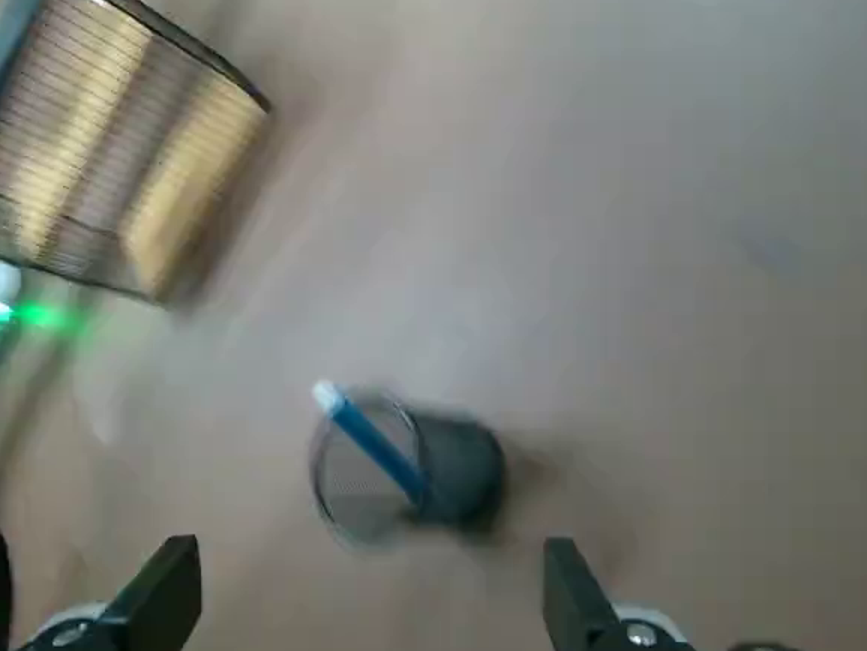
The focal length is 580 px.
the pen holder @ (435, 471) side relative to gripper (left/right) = right
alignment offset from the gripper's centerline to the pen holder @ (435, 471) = 3 cm to the right / 5 cm down
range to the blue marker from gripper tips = 18 cm
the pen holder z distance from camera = 35 cm
